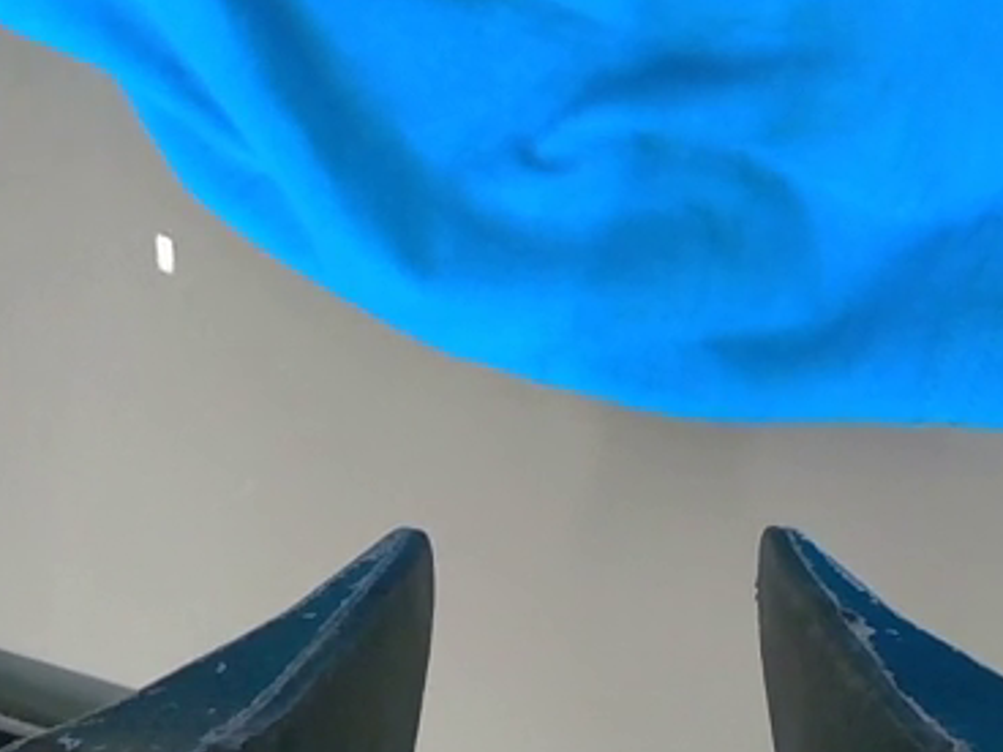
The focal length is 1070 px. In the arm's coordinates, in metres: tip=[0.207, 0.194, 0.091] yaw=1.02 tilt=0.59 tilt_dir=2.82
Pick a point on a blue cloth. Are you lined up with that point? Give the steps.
Blue cloth: at (647, 88)
Going straight down, the gripper lands at: (642, 414)
Gap right in the picture ≈ 0.001 m
Gap up in the picture ≈ 0.060 m
Picture right, in the arm's axes = (cos(yaw), sin(yaw)) = (cos(1.02), sin(1.02)) = (0.523, 0.852)
Picture up, in the arm's axes = (-sin(yaw), cos(yaw)) = (-0.852, 0.523)
Move = gap right · picture right + gap up · picture up = 0.001 · (0.523, 0.852) + 0.060 · (-0.852, 0.523) = (-0.051, 0.032) m
Target = tip + move = (0.207, 0.194) + (-0.051, 0.032) = (0.156, 0.226) m
Length of the move = √((-0.051)² + 0.032²) = 0.060 m
Lined up (within 0.02 m)? 0.060 ≥ 0.02, so no
